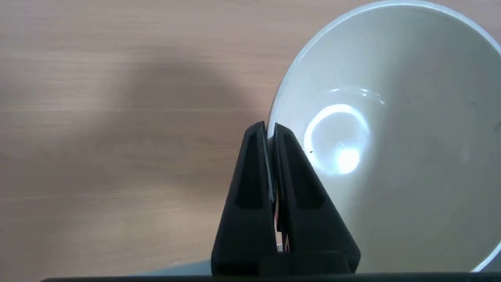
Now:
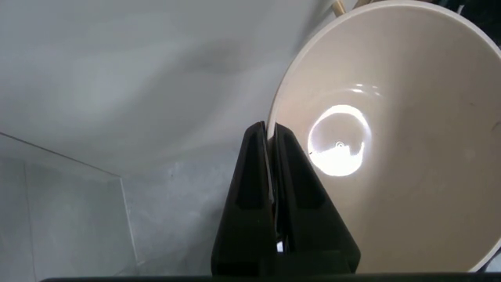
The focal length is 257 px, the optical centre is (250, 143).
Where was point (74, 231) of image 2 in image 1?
out of view
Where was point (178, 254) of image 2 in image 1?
out of view
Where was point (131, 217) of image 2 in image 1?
out of view
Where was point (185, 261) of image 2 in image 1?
out of view
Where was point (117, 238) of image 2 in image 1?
out of view
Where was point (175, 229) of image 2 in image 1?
out of view
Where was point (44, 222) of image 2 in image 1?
out of view
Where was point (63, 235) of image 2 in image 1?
out of view
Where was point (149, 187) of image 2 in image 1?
out of view
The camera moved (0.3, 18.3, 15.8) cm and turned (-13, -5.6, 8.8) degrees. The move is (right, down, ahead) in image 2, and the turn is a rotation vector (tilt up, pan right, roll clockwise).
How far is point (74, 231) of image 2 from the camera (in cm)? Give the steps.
Match in image 1: out of view, so can't triangulate
Estimated depth ≈ 43.3 cm
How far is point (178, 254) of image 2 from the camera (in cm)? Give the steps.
Match in image 1: out of view, so can't triangulate
Estimated depth ≈ 65.9 cm
